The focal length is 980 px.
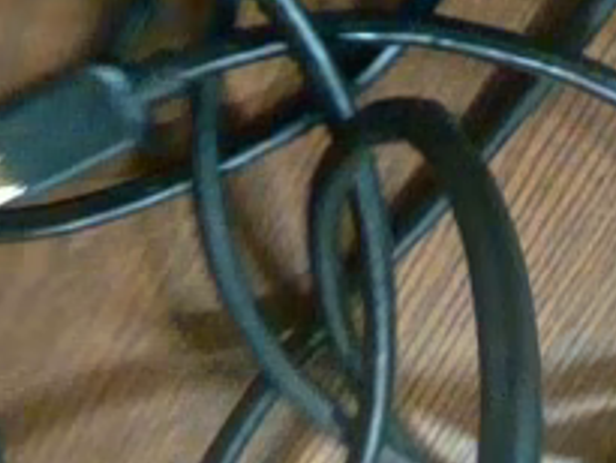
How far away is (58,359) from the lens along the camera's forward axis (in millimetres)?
189

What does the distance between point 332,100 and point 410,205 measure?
1.39 inches

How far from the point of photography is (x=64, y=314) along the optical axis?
7.31 inches

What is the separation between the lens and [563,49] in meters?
0.148

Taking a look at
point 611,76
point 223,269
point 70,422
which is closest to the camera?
point 611,76

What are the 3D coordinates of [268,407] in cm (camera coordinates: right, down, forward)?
(-0.6, 3.2, 18.7)

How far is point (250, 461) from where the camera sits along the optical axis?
0.633ft

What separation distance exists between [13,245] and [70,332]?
0.019 metres

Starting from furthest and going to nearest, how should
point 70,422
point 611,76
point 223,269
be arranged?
point 70,422
point 223,269
point 611,76

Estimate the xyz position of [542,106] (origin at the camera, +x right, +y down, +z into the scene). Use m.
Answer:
(0.040, -0.021, 0.163)

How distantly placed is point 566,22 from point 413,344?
65 mm

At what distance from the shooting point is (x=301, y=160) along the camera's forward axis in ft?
0.559

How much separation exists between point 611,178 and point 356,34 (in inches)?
2.09

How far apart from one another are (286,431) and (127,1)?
84 millimetres

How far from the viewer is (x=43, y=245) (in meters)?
0.181

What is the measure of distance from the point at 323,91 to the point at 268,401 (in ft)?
0.226

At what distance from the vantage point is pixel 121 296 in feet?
0.601

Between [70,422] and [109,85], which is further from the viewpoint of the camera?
[70,422]

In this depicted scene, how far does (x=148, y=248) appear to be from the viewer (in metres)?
0.179

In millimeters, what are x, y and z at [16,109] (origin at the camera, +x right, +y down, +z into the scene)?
(-42, -18, 150)

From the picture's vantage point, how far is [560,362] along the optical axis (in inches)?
7.06

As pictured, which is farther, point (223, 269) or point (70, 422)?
point (70, 422)
